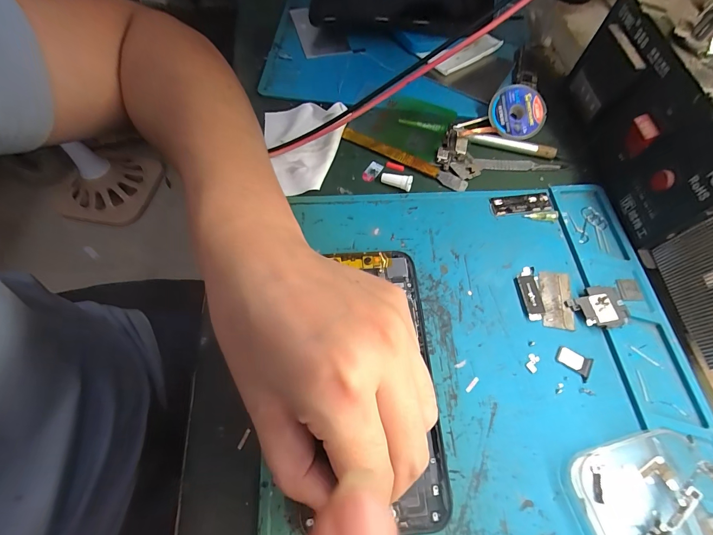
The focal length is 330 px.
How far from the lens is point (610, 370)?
197 millimetres

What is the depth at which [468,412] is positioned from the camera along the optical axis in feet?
0.608

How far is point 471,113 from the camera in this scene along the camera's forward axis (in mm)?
282

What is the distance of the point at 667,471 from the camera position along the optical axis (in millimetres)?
171

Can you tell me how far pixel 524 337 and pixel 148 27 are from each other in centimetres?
32.0

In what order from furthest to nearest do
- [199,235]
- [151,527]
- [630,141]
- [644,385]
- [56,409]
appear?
[151,527] > [56,409] > [630,141] > [644,385] > [199,235]

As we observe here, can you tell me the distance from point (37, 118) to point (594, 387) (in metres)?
0.364

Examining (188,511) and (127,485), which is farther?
(127,485)

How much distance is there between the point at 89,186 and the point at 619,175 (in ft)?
4.326

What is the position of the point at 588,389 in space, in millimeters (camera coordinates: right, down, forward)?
(134, 70, 192)

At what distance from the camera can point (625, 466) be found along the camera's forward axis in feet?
0.565

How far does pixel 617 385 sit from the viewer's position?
194mm

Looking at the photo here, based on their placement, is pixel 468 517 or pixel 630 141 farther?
pixel 630 141

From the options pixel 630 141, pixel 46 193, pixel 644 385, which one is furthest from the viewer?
pixel 46 193

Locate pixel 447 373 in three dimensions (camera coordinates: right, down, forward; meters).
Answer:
(0.053, 0.062, 0.194)

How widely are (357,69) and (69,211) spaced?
3.956ft

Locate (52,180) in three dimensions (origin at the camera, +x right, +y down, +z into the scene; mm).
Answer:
(-960, -275, 1055)

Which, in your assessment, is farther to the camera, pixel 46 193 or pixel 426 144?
pixel 46 193

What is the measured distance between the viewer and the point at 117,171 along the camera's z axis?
43.05 inches

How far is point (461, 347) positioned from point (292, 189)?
0.159 metres

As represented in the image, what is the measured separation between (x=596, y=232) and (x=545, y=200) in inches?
1.62

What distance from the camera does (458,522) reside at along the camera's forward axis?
0.537 ft

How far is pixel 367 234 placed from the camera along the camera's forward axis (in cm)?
23.2
